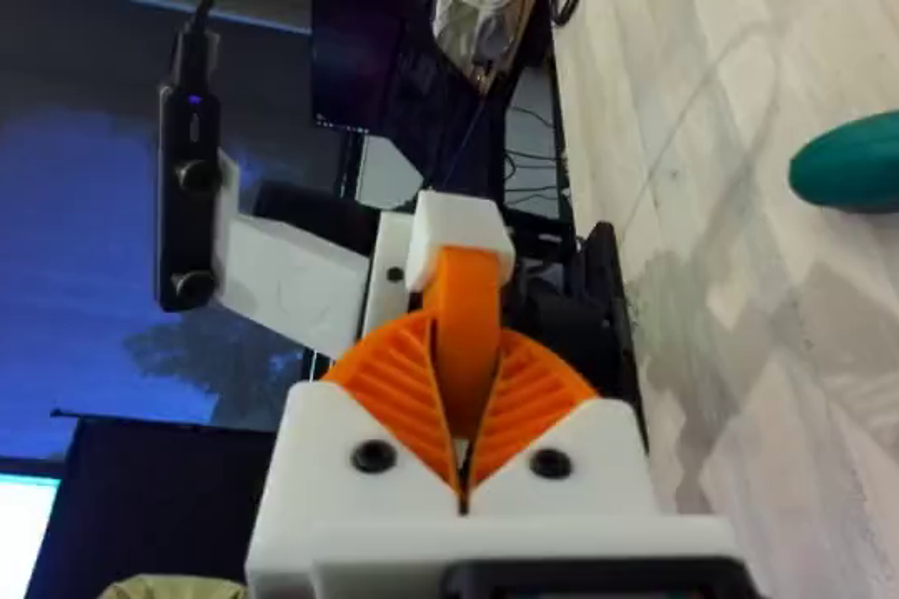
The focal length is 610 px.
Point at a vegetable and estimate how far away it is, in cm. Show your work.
Position in the image: (886, 157)
Edge pixels: (874, 115), (887, 212)
Span in the image = √((887 - 874)² + (212 - 115)²) = 98 px
Actual span ≈ 3.6 cm
Distance = focal length × actual span / span in the image = 610 × 3.6 / 98 = 22.4 cm
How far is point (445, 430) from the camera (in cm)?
15.7
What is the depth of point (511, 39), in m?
1.282
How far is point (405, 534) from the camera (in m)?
0.106
